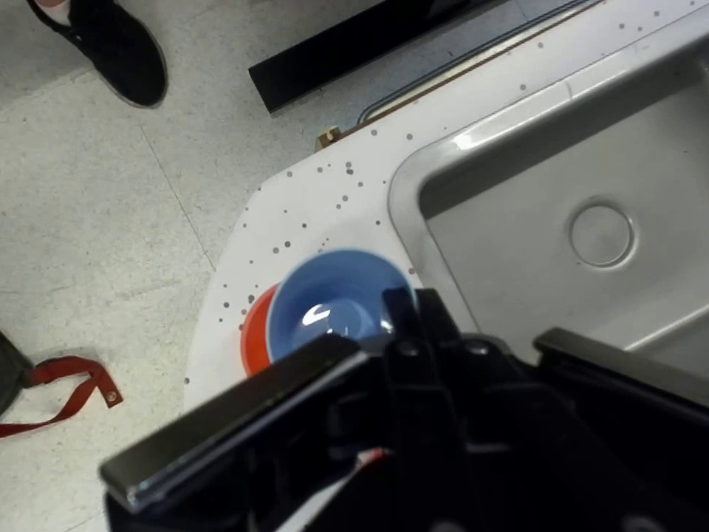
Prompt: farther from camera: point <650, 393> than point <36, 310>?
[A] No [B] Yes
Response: A

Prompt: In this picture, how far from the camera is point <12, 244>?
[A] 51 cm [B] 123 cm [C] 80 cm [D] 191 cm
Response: C

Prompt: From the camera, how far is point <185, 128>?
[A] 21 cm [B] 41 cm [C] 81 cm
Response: C

